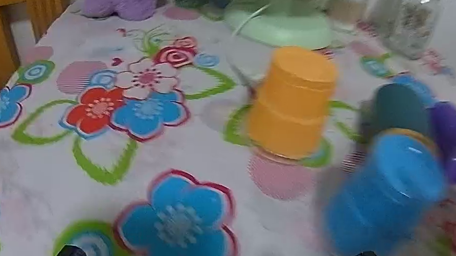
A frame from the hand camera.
(1) To place the orange cup @ (290, 109) at the blue cup @ (384, 199), which direction across the image would it travel, left or right?
Solution: right
(2) Would the orange cup @ (290, 109) be narrow enough for fingers opened to 3 centimetres?
Solution: no
(3) Which direction on screen, down or up, brings the blue cup @ (384, 199) to the orange cup @ (290, 109)?
Solution: up
